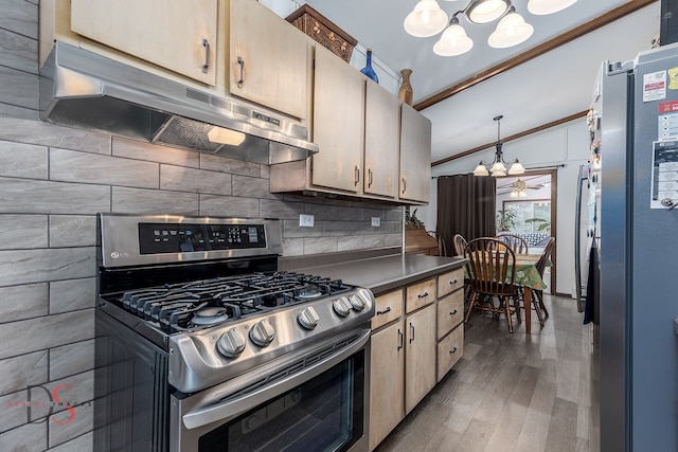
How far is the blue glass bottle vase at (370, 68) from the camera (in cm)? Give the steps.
Endpoints: (369, 48), (377, 83)
Real span ~ 24.6 cm
Span in pixels = sqrt((377 - 369)**2 + (83 - 48)**2) = 36 px
Focal length ~ 310 px
Distance = focal length * real span / span in pixels = 310 * 24.6 / 36 = 211.8 cm
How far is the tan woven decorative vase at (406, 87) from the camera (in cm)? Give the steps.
Endpoints: (406, 68), (406, 103)
Real span ~ 29.7 cm
Span in pixels = 103 - 68 = 35 px
Distance = focal length * real span / span in pixels = 310 * 29.7 / 35 = 263.1 cm
